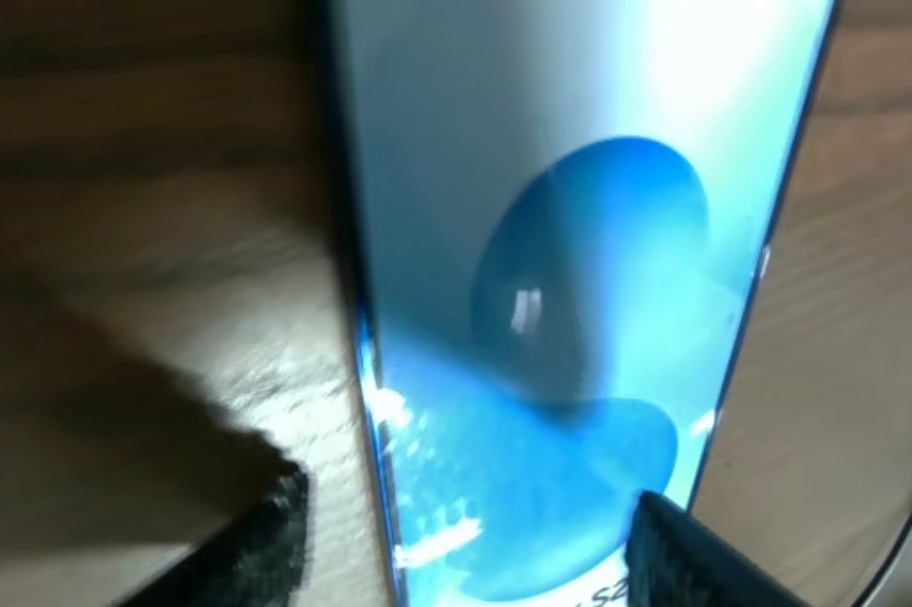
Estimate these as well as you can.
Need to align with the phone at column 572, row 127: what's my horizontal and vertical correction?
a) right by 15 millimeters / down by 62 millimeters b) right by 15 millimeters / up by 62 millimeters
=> b
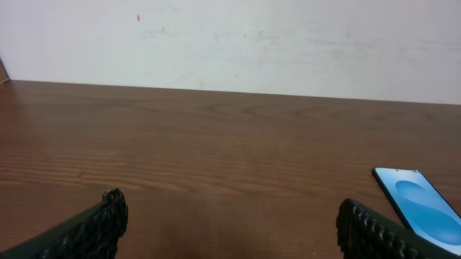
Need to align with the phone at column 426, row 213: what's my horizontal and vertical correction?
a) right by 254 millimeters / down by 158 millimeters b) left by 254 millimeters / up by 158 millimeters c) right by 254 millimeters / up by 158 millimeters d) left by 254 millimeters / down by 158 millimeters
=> a
